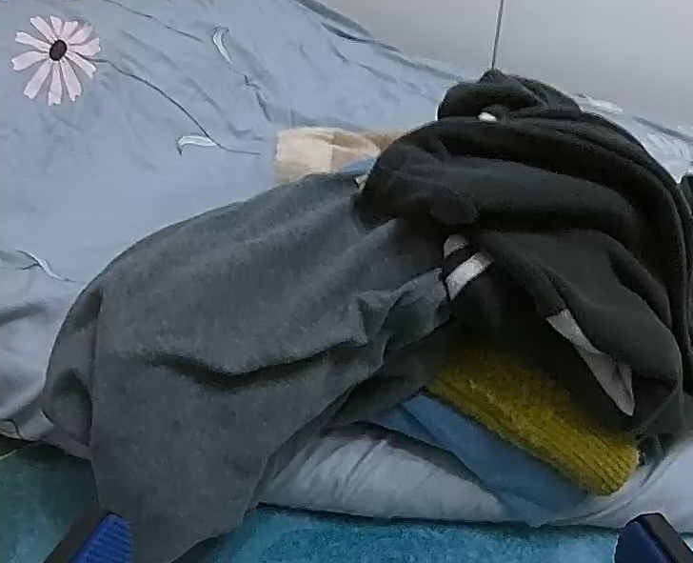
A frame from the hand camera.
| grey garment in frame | yes |
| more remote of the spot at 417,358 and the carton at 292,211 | not in this picture |
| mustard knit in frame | yes |
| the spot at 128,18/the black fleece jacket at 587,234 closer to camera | the black fleece jacket at 587,234 |
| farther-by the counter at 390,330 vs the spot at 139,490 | not in the image |
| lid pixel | not in the image |
